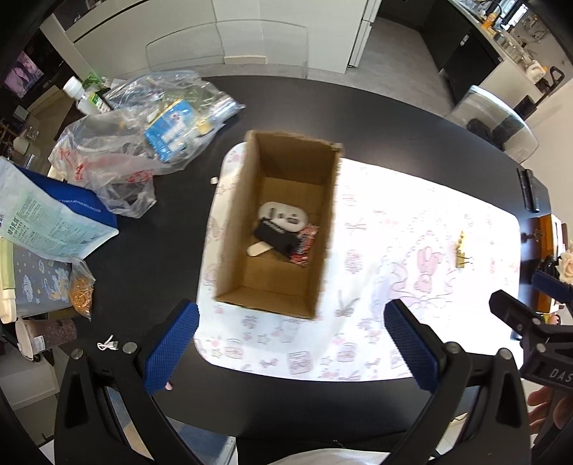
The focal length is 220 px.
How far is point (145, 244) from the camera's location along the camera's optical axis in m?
0.348

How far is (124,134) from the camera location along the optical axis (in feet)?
1.091

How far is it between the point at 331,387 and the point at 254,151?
398 mm

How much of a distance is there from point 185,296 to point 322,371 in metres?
0.270

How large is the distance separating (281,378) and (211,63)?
1.994m

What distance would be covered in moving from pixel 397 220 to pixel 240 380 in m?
0.401

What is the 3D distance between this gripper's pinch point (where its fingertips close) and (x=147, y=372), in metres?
0.093

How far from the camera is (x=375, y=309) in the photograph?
0.343m

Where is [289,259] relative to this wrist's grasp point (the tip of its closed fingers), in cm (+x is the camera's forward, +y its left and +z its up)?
(21.3, 0.3, -0.1)

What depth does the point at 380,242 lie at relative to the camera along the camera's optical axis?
35.8 cm

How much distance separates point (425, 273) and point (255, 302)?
314mm

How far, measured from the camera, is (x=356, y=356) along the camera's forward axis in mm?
331

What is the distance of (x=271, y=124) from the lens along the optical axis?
0.385m

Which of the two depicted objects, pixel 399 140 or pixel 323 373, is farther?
pixel 399 140

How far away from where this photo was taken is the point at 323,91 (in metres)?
0.401

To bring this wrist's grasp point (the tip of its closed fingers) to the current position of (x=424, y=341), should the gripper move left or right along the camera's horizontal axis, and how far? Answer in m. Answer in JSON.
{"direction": "right", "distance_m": 0.054}

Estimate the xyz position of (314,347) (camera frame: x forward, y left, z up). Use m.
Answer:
(0.332, -0.039, -0.184)

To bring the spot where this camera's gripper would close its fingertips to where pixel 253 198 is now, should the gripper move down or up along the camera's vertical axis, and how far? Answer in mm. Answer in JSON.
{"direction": "up", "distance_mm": 89}

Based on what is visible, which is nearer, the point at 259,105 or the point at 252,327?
the point at 252,327

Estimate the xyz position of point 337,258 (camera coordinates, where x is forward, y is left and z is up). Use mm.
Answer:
(353, -74, -36)

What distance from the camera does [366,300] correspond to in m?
0.344

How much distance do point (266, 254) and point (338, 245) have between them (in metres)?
0.117

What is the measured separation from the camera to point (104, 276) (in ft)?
1.101

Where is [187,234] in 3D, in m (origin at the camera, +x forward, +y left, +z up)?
(0.352, 0.181, 0.003)
